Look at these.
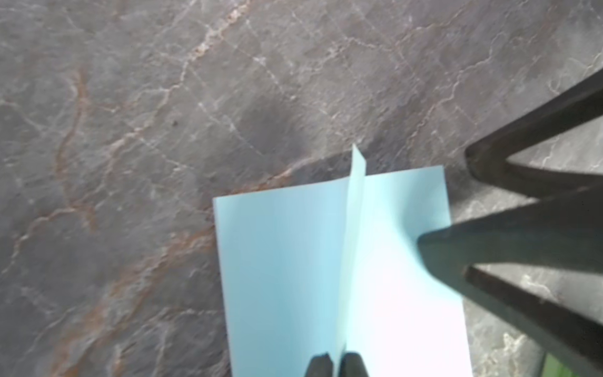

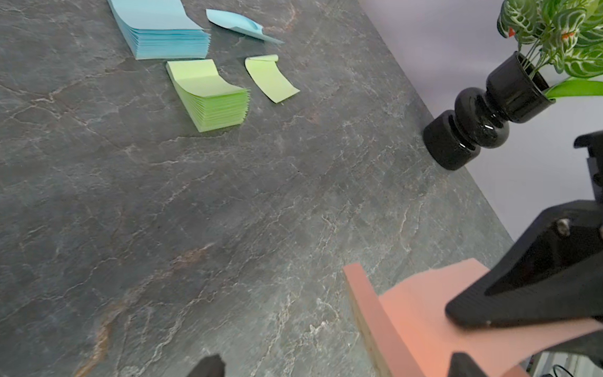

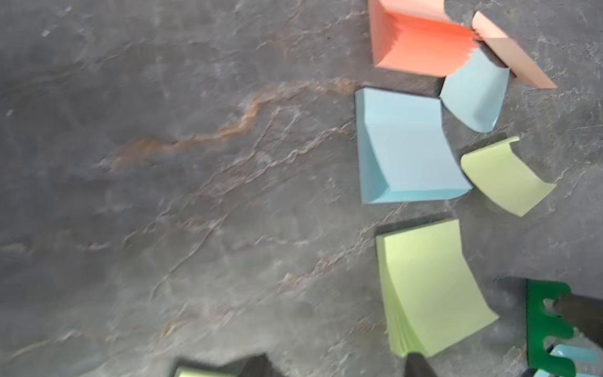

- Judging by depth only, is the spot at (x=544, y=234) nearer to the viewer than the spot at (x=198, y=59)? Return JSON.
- {"result": false}
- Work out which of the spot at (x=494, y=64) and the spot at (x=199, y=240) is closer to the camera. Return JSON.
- {"result": "spot at (x=199, y=240)"}
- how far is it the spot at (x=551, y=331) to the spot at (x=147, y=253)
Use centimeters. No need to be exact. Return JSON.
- {"result_cm": 32}
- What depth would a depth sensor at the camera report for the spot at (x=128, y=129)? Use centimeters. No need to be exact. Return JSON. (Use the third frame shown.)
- {"result_cm": 19}
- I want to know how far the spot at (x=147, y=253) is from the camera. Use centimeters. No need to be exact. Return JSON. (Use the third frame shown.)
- {"result_cm": 19}
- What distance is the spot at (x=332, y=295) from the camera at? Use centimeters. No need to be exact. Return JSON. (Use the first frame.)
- {"result_cm": 12}
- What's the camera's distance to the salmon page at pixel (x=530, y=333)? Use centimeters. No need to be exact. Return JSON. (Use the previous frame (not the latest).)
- {"result_cm": 10}
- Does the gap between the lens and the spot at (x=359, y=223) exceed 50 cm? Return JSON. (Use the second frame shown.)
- {"result": false}
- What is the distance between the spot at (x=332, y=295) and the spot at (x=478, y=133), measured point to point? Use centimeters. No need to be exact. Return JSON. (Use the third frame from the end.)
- {"result_cm": 9}
